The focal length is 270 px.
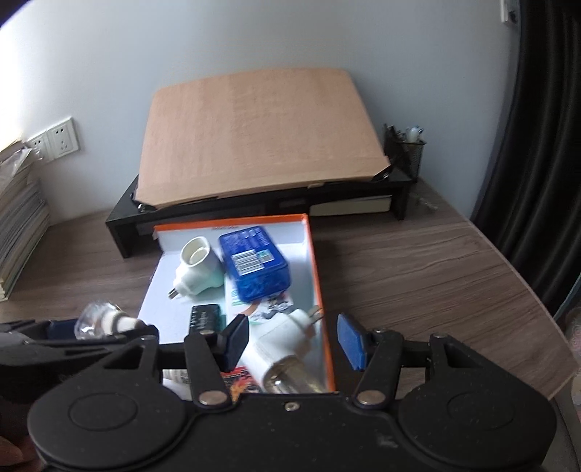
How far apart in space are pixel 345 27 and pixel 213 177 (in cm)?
41.6

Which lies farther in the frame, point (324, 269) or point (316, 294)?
point (324, 269)

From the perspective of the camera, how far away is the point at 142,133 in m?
0.471

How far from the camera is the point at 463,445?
35 millimetres

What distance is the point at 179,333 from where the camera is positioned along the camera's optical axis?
0.289 meters

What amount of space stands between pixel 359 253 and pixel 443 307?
0.144 meters

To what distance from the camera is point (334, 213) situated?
1.470 feet

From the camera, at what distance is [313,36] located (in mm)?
405

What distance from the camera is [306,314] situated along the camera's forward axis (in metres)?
0.225

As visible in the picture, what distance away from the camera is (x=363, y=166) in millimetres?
377

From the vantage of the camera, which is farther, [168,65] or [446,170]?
[446,170]

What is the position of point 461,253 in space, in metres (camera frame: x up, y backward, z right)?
(0.002, -0.374, 0.274)

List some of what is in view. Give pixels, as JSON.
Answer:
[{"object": "mesh pen holder", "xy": [407, 153]}]

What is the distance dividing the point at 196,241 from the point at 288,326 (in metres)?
0.183

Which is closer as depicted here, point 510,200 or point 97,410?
point 97,410

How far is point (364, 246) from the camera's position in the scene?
39.7 centimetres

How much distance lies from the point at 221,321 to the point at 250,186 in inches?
7.13

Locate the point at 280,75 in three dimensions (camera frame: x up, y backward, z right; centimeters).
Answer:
(34.3, -43.7, -2.1)
